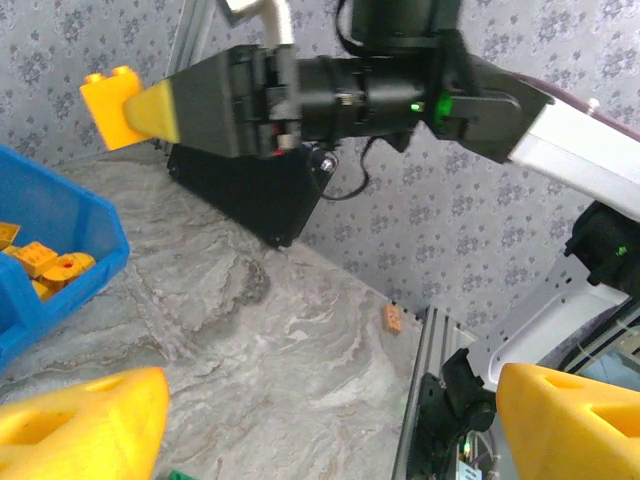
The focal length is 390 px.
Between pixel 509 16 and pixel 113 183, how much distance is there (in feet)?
2.408

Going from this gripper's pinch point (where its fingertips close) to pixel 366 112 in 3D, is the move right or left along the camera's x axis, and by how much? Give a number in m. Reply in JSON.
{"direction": "right", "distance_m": 0.028}

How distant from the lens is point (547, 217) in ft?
2.378

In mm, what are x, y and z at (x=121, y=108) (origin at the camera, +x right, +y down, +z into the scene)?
(-122, -79, 232)

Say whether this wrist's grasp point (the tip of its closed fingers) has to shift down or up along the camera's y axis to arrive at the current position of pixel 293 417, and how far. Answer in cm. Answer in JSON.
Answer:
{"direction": "down", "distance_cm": 19.6}

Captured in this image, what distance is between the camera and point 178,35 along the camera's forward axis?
2.605ft

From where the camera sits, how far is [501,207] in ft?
2.449

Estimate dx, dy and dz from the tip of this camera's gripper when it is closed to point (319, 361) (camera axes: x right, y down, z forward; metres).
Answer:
(-0.010, 0.152, 0.514)

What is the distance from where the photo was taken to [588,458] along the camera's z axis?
0.062 metres

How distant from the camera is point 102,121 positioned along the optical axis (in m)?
0.230

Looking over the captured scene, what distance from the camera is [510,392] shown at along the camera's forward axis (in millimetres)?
87

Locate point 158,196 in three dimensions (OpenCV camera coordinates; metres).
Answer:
(-0.314, -0.083, 0.737)

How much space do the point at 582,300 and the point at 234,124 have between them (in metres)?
0.407

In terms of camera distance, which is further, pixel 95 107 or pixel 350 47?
pixel 350 47

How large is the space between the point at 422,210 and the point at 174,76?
65.3 centimetres

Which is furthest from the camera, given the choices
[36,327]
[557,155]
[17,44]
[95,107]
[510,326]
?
[17,44]

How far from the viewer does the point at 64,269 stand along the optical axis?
1.589 ft

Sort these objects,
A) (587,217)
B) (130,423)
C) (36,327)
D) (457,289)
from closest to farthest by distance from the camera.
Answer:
(130,423), (36,327), (587,217), (457,289)

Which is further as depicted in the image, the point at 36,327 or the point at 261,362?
the point at 261,362

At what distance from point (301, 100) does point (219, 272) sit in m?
0.457

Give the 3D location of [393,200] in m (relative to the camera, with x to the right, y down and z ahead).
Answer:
(0.142, -0.084, 0.816)

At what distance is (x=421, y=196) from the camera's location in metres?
0.793

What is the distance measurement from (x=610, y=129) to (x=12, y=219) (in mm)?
683

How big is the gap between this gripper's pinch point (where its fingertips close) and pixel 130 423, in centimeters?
4.3

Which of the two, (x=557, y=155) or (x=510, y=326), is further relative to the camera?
(x=510, y=326)

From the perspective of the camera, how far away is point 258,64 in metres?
0.229

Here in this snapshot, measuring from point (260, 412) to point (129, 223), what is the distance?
0.378m
